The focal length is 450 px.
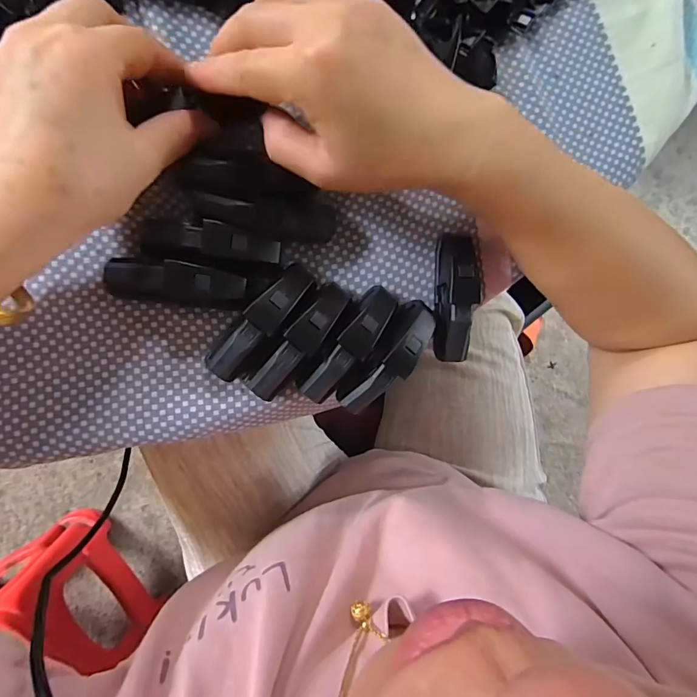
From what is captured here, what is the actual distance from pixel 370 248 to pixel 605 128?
6.78 inches

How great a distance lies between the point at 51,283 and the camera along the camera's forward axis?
0.23 m

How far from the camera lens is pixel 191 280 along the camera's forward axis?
220 mm

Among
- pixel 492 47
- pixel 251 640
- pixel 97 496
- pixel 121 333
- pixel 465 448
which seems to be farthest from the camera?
pixel 97 496

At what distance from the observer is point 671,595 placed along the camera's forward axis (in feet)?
0.60

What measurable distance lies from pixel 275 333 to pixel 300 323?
0.01 metres

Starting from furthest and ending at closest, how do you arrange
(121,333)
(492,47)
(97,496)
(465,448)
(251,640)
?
1. (97,496)
2. (465,448)
3. (492,47)
4. (121,333)
5. (251,640)

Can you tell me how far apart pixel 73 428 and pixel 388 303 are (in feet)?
0.59

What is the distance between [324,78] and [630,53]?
0.751ft

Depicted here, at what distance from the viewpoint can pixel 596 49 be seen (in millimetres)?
281

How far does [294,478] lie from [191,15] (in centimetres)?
33.2

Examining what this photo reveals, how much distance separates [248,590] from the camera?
24.5 centimetres

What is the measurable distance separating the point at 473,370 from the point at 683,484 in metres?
0.30

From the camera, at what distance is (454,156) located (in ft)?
0.65

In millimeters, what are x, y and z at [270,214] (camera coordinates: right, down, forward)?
(-40, -69, 230)

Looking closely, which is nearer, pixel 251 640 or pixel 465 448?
pixel 251 640

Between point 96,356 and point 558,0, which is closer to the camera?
point 96,356

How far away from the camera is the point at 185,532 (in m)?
0.37

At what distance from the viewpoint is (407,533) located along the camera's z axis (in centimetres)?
27.2

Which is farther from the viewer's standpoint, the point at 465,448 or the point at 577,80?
the point at 465,448

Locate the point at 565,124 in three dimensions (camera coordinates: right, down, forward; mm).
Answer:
(135, -140, 278)

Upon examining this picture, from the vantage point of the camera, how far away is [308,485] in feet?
1.34

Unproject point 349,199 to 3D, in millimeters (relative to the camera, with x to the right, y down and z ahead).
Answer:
(1, -86, 258)
